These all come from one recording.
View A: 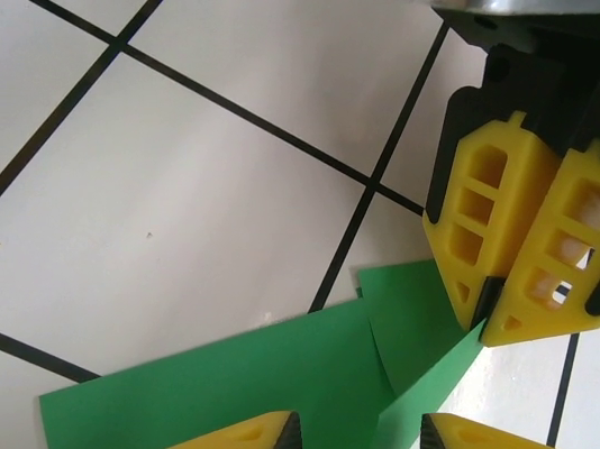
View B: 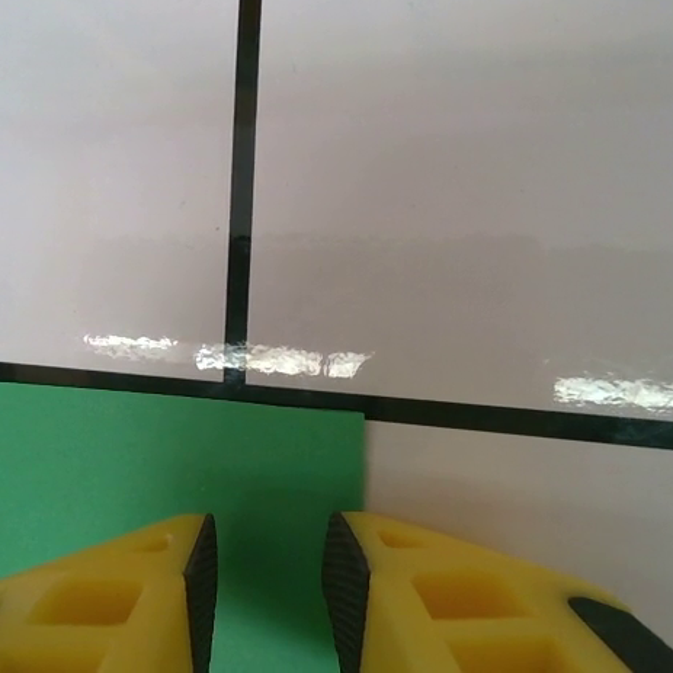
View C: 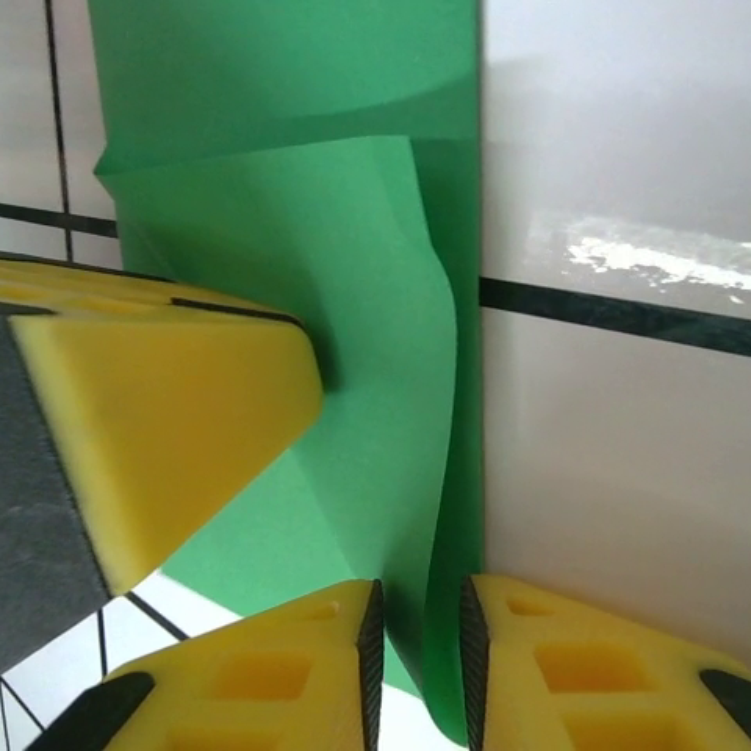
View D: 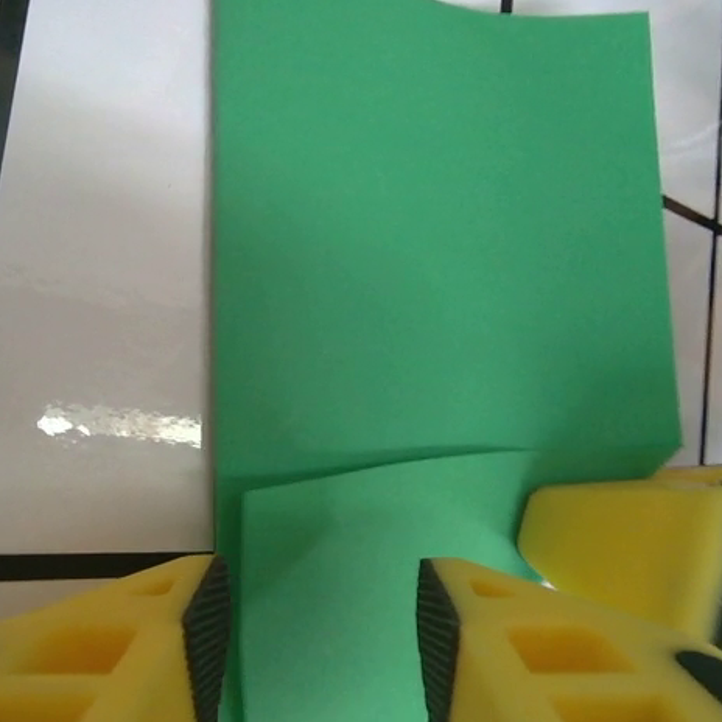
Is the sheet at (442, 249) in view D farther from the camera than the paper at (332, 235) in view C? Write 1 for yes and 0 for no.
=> 1
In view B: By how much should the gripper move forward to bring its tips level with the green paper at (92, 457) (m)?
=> Around 0.016 m
